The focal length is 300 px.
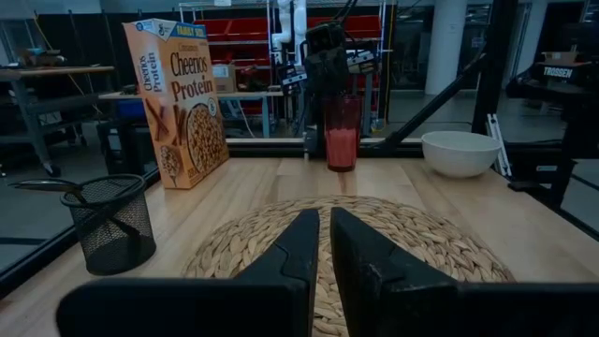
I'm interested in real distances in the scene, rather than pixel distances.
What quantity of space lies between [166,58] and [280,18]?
2.382m

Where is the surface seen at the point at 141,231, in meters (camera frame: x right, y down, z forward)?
(-0.207, 0.078, 0.391)

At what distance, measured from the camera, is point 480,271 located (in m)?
0.345

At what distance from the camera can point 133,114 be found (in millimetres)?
3361

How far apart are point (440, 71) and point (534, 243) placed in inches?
227.69

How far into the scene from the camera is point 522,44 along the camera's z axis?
578.0 centimetres

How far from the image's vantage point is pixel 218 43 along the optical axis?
4728 millimetres

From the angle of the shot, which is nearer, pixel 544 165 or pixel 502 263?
pixel 502 263

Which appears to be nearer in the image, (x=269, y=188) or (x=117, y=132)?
(x=269, y=188)

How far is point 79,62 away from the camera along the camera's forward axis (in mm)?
4356

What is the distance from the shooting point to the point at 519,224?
1.487 feet

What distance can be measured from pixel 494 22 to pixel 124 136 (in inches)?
124.05

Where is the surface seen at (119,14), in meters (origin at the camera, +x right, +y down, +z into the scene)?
(-2.771, -2.387, 4.560)

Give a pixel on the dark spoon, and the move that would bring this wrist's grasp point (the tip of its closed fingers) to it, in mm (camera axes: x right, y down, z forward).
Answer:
(47, 185), offset (-268, -4, 195)

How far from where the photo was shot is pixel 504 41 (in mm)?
639

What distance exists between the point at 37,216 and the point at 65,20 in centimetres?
355.8

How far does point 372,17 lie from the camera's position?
4.661m

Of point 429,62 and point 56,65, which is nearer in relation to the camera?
point 56,65
